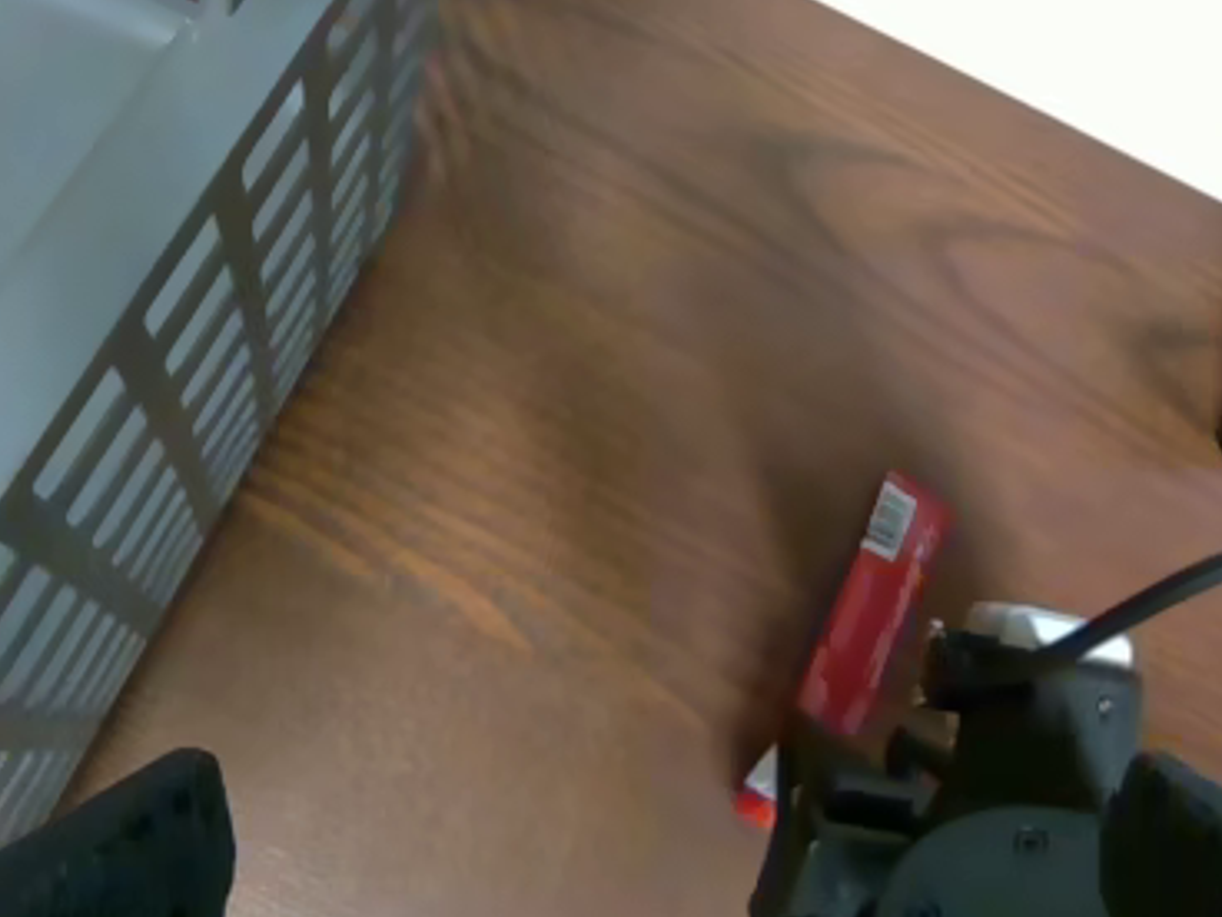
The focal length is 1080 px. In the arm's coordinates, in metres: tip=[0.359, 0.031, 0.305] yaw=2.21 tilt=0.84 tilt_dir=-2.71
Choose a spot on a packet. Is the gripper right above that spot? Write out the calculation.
Packet: at (868, 612)
Where the gripper would land: (449, 831)
Gap right in the picture: about 0.158 m
Gap up in the picture: about 0.083 m
Picture right, in the arm's axes = (cos(yaw), sin(yaw)) = (cos(2.21), sin(2.21)) = (-0.597, 0.803)
Picture up, in the arm's axes = (-sin(yaw), cos(yaw)) = (-0.803, -0.597)
Move = gap right * picture right + gap up * picture up = 0.158 * (-0.597, 0.803) + 0.083 * (-0.803, -0.597) = (-0.161, 0.077) m
New position = tip + move = (0.359, 0.031) + (-0.161, 0.077) = (0.198, 0.108) m
Length of the move = sqrt((-0.161)^2 + 0.077^2) = 0.178 m
Lined up (within 0.02 m)? 0.178 >= 0.02, so no
